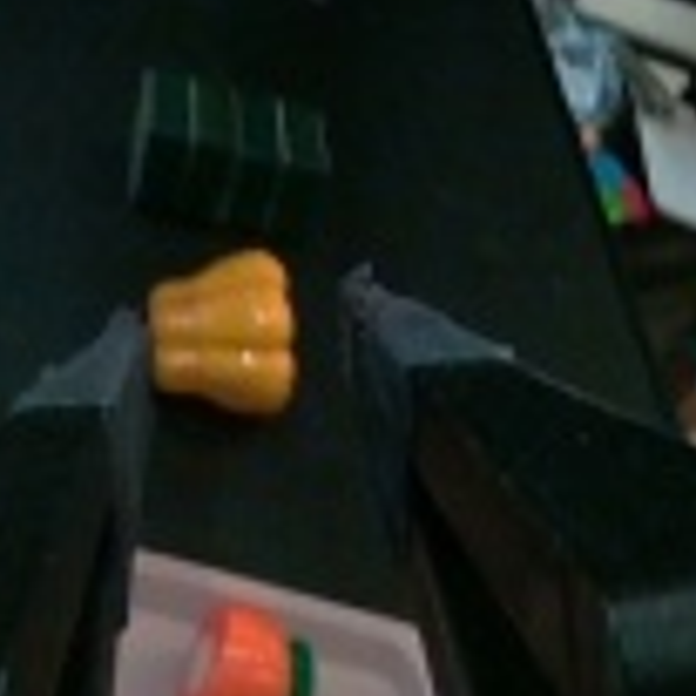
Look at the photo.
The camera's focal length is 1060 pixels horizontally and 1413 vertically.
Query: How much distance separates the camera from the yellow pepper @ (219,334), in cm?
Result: approximately 40.8 cm
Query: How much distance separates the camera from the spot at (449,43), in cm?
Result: approximately 64.1 cm
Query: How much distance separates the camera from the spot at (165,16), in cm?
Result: approximately 55.5 cm
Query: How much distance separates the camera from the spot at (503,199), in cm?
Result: approximately 57.6 cm
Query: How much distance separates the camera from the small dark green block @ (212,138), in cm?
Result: approximately 45.8 cm
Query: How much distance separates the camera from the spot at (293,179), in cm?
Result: approximately 47.2 cm
